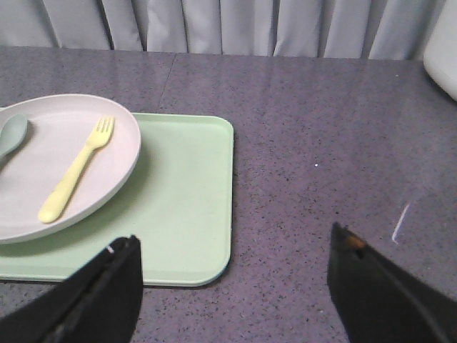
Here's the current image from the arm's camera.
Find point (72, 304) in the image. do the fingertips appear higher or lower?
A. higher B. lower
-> A
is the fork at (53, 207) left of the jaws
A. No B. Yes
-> B
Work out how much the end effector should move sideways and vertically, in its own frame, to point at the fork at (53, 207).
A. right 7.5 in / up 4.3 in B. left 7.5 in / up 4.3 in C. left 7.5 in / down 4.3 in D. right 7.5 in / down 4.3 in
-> C
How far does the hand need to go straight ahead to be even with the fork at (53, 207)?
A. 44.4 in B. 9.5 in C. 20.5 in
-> B
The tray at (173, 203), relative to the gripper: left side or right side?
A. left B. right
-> A
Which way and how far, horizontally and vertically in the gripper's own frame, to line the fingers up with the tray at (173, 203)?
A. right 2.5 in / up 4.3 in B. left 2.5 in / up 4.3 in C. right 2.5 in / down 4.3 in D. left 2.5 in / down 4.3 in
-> D
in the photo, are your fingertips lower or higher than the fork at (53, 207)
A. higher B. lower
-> B
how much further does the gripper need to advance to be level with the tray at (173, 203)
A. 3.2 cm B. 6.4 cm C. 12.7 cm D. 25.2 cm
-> D
